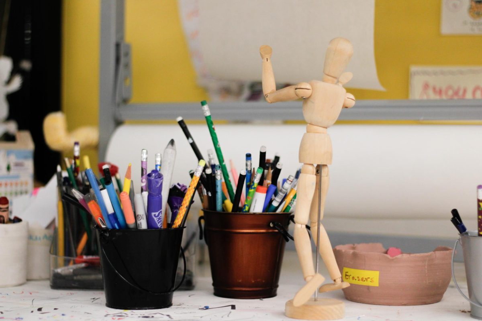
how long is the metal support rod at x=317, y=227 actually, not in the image 15.2 centimetres
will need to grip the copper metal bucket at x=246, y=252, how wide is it 10.1 centimetres
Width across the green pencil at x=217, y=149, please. 0.6 centimetres
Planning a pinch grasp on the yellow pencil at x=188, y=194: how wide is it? 0.8 centimetres
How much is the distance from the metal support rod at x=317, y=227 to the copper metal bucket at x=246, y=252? 10.5 centimetres
